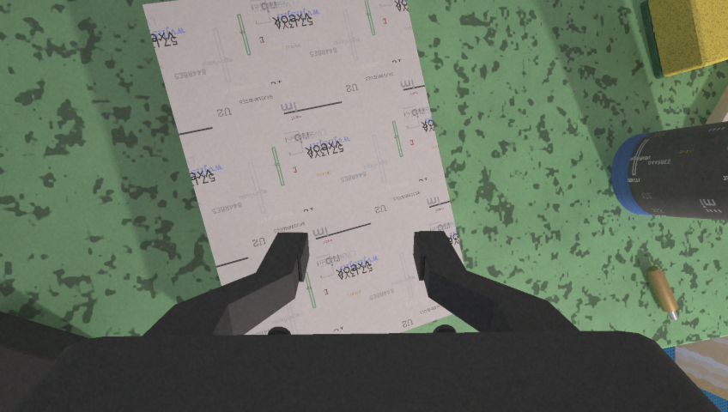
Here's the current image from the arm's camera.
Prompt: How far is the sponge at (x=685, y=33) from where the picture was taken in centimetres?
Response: 30.3 cm.

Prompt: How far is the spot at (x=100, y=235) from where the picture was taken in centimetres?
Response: 23.4 cm.

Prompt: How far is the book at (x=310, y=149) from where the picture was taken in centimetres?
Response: 23.0 cm.

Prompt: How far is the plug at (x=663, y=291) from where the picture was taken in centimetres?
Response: 33.1 cm.

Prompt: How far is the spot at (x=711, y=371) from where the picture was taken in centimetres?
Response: 140.1 cm.

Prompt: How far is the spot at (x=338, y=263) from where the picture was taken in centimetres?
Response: 23.7 cm.

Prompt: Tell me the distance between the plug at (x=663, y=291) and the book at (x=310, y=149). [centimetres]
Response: It comes to 30.3 cm.

